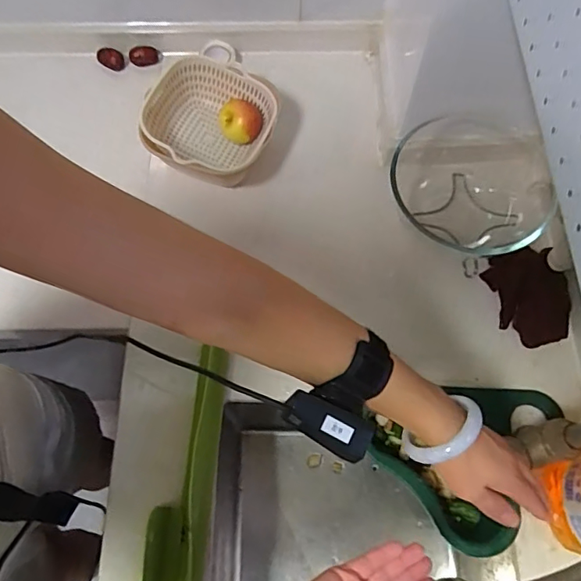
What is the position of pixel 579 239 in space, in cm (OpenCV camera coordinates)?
(21.5, -3.8, 38.1)

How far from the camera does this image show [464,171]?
759 mm

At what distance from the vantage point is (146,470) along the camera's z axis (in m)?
0.606

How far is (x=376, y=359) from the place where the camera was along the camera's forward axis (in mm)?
404

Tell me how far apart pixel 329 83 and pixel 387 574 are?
66.6cm

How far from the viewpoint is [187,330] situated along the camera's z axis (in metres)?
0.356

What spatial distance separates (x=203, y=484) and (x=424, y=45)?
2.277 feet

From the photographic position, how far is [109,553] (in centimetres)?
57.6

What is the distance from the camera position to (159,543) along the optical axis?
1.799 feet

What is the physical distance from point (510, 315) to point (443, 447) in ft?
1.013

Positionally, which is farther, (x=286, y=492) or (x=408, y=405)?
(x=286, y=492)

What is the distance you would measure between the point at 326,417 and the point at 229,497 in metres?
0.431

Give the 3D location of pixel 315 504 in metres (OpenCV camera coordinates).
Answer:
(0.038, 0.323, 0.773)

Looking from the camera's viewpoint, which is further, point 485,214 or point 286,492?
point 286,492

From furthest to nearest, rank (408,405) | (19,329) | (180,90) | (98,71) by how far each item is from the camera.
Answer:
(98,71), (180,90), (19,329), (408,405)

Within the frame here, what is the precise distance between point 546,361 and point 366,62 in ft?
1.729

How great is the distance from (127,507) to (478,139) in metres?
0.659

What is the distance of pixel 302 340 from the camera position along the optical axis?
38.2 cm

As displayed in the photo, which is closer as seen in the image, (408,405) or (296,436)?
(408,405)

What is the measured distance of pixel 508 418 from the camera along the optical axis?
626 millimetres

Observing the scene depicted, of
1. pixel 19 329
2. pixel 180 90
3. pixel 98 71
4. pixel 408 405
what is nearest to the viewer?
pixel 408 405

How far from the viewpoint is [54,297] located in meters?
0.645

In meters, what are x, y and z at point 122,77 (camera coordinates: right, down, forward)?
(-0.269, -0.342, 0.822)
